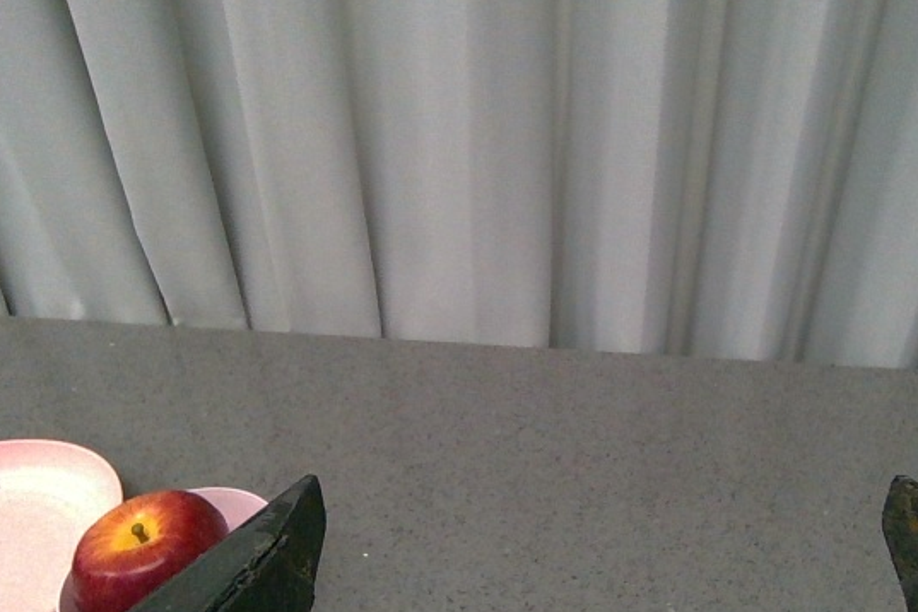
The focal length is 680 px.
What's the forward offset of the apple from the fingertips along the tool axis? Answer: 0.184 metres
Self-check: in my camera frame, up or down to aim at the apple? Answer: down
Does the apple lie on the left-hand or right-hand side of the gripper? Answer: left
